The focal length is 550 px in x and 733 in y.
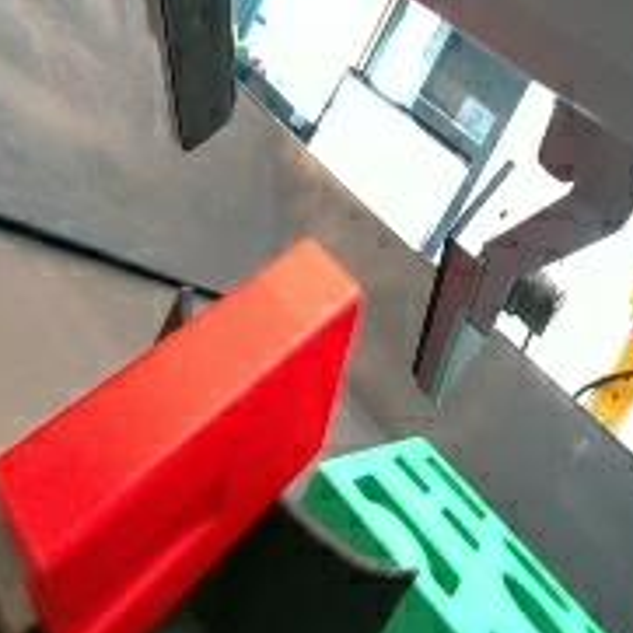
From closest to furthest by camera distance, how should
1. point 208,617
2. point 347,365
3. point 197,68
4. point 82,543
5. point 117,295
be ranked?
point 82,543 < point 197,68 < point 208,617 < point 117,295 < point 347,365

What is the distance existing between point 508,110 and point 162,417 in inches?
112.38

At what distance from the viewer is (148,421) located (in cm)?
12.2

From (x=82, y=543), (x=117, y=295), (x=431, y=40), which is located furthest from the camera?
(x=431, y=40)

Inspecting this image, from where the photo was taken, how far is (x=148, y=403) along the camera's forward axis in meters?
0.125

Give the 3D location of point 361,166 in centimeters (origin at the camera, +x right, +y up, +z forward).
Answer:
(18.7, 47.0, 230.2)

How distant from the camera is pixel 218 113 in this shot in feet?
0.540

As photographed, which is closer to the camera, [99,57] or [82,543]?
[82,543]

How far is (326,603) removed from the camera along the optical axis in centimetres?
18.0

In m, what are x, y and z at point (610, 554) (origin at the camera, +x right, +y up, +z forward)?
(0.277, -0.169, 0.526)

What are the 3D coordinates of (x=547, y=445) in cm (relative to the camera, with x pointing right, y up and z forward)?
(23.3, -9.8, 56.2)

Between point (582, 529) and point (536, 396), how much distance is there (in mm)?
104

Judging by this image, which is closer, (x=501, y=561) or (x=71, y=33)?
(x=501, y=561)

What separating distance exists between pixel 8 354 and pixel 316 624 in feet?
0.561

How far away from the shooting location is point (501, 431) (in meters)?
0.575

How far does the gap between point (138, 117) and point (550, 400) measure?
1.482ft

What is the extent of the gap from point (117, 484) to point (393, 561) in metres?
0.162

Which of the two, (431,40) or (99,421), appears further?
(431,40)

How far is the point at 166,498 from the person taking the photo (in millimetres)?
127

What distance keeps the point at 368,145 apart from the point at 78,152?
1999 millimetres

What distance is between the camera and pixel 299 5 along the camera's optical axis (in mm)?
3196

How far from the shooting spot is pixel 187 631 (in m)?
0.191

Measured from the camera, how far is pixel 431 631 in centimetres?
23.6
